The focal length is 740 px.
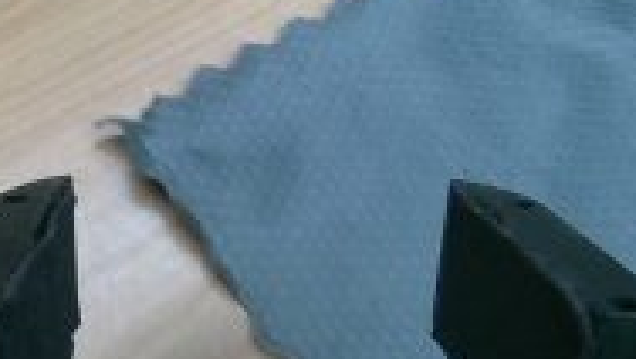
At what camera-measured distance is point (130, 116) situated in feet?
0.50

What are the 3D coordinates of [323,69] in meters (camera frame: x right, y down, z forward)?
(0.000, -0.025, 0.171)

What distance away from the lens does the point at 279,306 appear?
0.463 ft

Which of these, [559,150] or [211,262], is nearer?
[211,262]

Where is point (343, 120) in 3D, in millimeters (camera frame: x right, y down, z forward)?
(5, -13, 165)

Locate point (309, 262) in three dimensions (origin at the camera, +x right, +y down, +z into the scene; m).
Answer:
(-0.002, 0.016, 0.147)

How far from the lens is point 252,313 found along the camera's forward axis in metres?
0.14

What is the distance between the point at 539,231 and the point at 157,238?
0.08m

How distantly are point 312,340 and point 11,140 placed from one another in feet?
0.24

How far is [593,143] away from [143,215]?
0.10m

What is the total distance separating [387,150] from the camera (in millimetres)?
164

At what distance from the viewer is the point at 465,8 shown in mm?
187

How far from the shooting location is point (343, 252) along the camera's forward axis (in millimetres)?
150

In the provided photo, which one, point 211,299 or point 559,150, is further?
point 559,150

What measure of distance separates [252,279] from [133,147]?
0.04 m

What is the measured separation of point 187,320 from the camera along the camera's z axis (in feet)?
0.45

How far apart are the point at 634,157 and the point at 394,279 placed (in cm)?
6.5

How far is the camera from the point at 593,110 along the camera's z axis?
18.1 cm

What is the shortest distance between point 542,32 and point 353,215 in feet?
0.24

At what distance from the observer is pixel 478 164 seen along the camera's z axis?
0.549 feet
